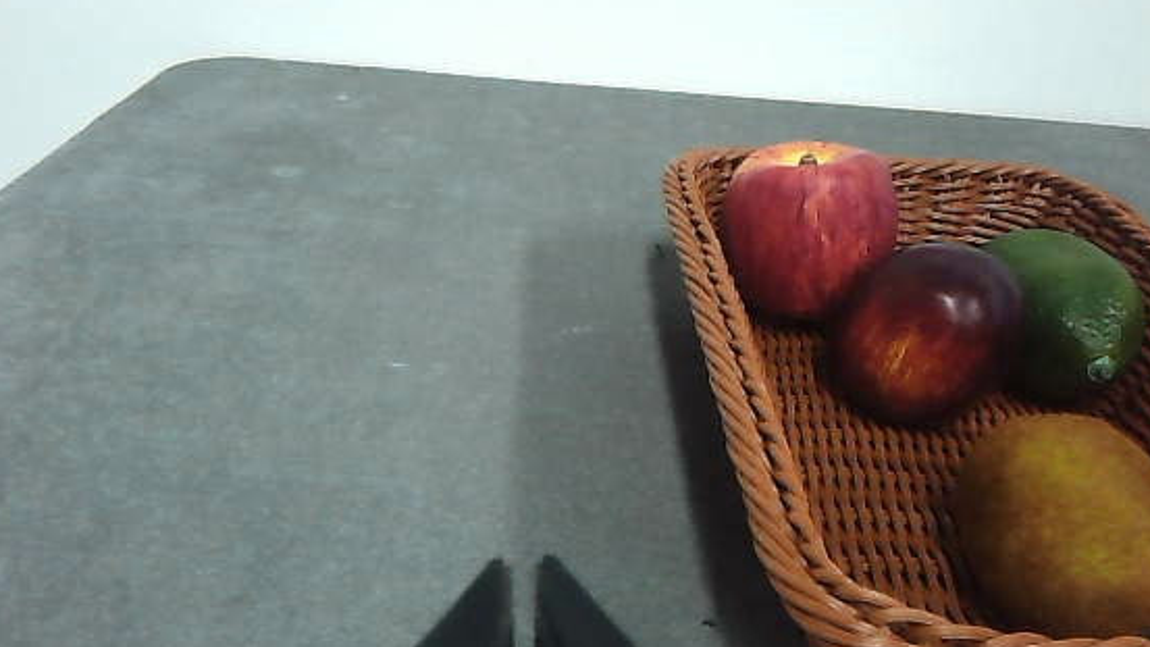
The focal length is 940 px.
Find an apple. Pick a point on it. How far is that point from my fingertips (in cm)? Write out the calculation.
Where the fingertips would meet: at (532, 585), depth: about 12.3 cm
Apple: at (805, 227), depth: about 36.1 cm
Forward = object depth - fingertip depth = 36.1 - 12.3 = 23.8 cm
Right of the fingertips: about 10.6 cm
Down from the fingertips: about -8.0 cm
Distance = sqrt(forward^2 + right^2 + down^2) = sqrt(23.8^2 + 10.6^2 + (-8.0)^2) = 27.3 cm
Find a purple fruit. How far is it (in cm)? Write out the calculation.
Position in the image: (924, 329)
Opposite edges: (925, 244), (925, 423)
Apparent size = 423 - 244 = 179 px
True size: about 6.3 cm
Depth = focal length * true size / apparent size = 940 * 6.3 / 179 = 33.1 cm
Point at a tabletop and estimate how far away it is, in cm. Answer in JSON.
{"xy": [221, 444], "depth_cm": 32.8}
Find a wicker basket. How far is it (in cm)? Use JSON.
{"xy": [760, 462], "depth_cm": 23.8}
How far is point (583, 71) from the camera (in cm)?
71.1
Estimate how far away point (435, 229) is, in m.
0.485
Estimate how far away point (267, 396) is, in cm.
35.4
